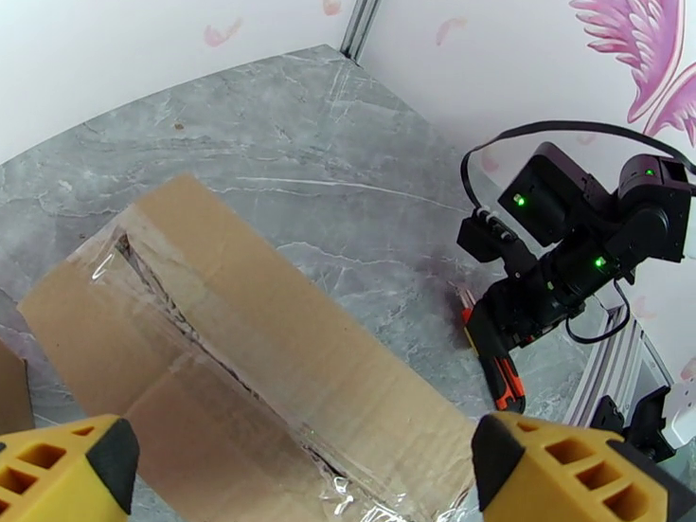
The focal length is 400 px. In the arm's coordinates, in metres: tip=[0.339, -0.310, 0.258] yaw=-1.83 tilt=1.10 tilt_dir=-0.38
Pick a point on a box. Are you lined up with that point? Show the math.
Box: at (271, 411)
Spot straight below the gripper: (269, 458)
Offset right in the picture: about -0.001 m
Offset up in the picture: about 0.022 m
Picture right, in the arm's axes = (cos(yaw), sin(yaw)) = (cos(-1.83), sin(-1.83)) = (-0.256, -0.967)
Picture up, in the arm's axes = (-sin(yaw), cos(yaw)) = (0.967, -0.256)
Move = offset right * picture right + offset up * picture up = -0.001 * (-0.256, -0.967) + 0.022 * (0.967, -0.256) = (0.022, -0.005) m
Target = tip + move = (0.339, -0.310) + (0.022, -0.005) = (0.361, -0.315) m
Distance to move = sqrt(0.022^2 + (-0.005)^2) = 0.023 m
Lined up (within 0.02 m)? 0.023 >= 0.02, so no
